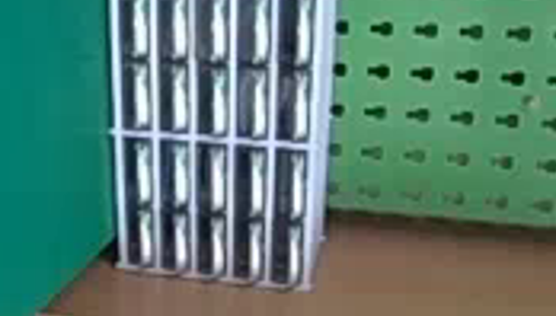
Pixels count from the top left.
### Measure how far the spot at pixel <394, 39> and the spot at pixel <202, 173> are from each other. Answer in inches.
It comes to 10.8 in.

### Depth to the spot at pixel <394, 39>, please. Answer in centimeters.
Around 81.7 cm.

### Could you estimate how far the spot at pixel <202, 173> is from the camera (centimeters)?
Maybe 73.8 cm.

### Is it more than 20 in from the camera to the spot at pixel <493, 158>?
yes

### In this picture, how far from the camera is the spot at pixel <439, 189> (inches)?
Looks like 33.8 in.

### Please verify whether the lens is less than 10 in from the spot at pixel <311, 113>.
no

